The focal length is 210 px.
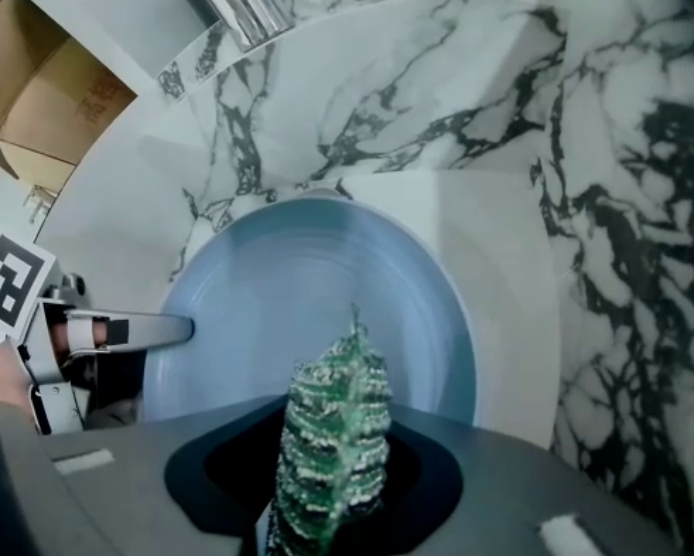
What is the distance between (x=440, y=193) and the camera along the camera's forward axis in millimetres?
164

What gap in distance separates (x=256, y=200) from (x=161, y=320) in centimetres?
16.7

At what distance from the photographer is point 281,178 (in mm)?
214

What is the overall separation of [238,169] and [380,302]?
0.677 feet

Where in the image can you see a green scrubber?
[332, 433]

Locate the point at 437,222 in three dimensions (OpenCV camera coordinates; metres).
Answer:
(0.068, -0.041, 0.154)

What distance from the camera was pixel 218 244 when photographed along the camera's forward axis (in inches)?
6.78

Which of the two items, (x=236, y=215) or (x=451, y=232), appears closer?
(x=451, y=232)

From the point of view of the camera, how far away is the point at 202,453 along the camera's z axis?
4.2 centimetres

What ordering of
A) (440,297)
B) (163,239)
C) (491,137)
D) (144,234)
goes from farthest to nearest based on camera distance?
(163,239)
(144,234)
(491,137)
(440,297)

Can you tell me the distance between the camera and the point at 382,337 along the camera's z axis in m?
0.13

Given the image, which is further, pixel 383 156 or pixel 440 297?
pixel 383 156

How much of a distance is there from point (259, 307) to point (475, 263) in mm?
165

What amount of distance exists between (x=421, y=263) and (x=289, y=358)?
0.11m

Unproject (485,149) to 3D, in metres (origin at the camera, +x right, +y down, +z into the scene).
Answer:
(0.110, -0.101, 0.141)

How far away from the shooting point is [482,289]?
0.415 feet

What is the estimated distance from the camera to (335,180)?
0.666 feet

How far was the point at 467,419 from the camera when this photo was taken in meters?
0.08
